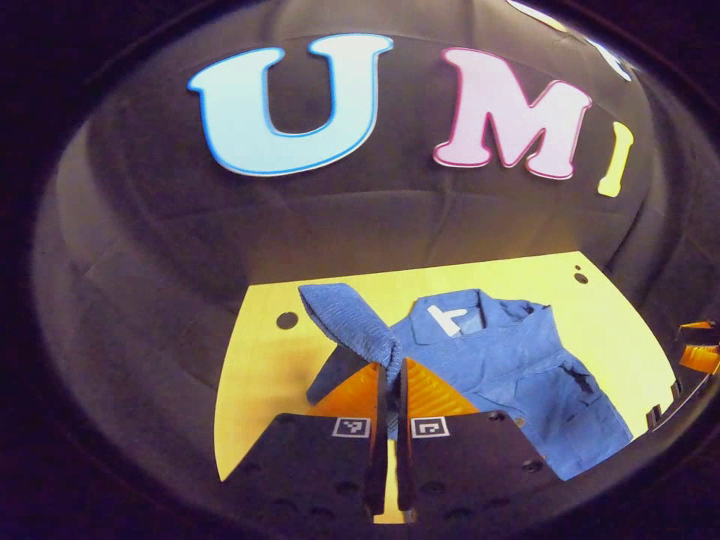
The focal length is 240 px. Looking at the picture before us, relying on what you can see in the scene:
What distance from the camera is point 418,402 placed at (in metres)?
0.09

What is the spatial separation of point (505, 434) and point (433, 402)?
39 mm

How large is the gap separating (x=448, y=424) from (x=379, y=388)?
4.4cm

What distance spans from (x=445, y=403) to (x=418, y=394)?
0.56 inches

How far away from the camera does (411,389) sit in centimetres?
9.8

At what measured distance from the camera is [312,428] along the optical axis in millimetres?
66

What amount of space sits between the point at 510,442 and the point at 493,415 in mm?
19

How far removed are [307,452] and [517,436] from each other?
0.224 ft

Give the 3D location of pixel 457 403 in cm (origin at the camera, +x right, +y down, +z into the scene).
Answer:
(4.0, 6.5, 8.1)

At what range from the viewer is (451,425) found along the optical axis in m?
0.06

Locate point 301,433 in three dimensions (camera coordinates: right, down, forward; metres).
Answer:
(-0.022, 0.063, 0.062)

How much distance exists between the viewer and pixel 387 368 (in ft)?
0.42

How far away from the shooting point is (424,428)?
0.208 feet

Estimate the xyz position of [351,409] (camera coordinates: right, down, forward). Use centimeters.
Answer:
(-0.5, 6.5, 8.4)

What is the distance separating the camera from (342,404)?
0.09 meters

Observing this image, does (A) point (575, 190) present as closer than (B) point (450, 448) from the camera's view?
No

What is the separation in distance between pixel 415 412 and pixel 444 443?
0.03 metres

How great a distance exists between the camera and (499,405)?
0.29 m

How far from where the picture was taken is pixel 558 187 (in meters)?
0.38

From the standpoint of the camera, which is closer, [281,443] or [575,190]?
[281,443]
